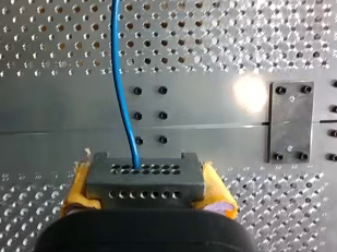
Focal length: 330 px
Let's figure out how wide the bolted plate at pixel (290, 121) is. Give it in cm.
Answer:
5.0 centimetres
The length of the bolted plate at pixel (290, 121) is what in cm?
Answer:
9.9 centimetres
